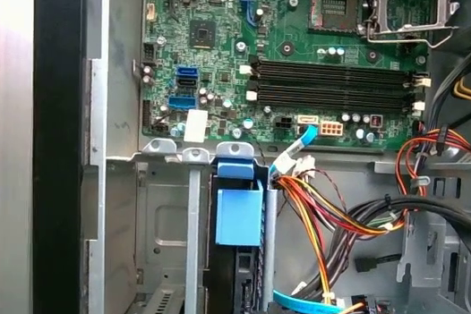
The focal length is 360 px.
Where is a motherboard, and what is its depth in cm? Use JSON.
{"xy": [256, 56], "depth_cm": 28.2}
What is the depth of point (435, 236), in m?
0.282
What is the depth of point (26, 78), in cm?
30.7
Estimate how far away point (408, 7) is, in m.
0.307
